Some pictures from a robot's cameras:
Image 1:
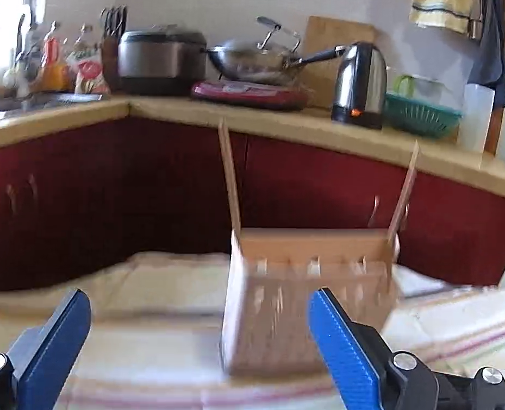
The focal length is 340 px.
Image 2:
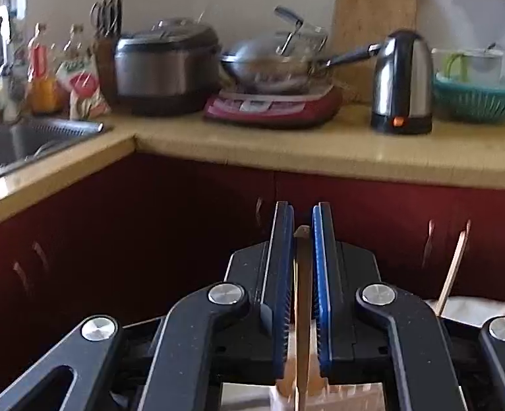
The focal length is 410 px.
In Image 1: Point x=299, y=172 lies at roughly 76.0 cm from the camera.
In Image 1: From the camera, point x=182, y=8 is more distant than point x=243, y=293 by 99.7 cm.
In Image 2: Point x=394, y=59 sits 77.3 cm from the camera.
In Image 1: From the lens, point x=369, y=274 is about 28.3 cm away.
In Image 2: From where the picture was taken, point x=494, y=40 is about 99.2 cm away.
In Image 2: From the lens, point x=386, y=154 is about 75.1 cm away.
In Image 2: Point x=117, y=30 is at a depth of 113.9 cm.
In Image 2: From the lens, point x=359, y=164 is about 73.5 cm away.
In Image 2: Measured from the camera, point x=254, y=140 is 84.6 cm away.
